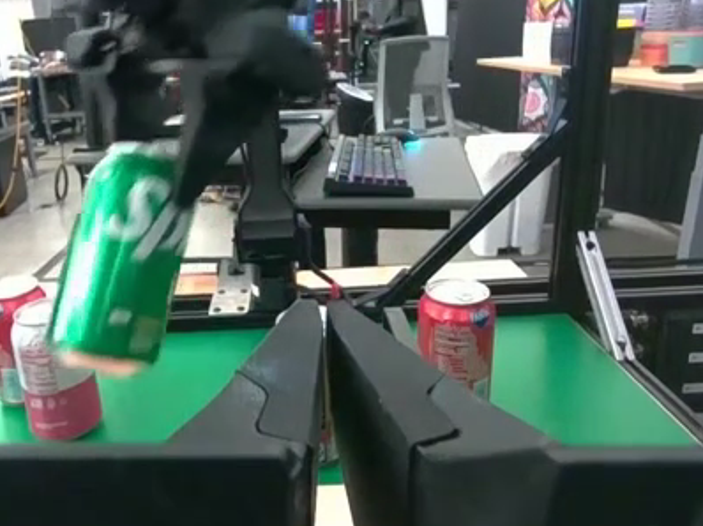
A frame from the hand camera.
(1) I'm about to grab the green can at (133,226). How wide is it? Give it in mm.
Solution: 61 millimetres
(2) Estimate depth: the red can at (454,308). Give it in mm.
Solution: 480 millimetres
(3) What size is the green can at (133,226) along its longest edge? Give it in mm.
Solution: 125 millimetres
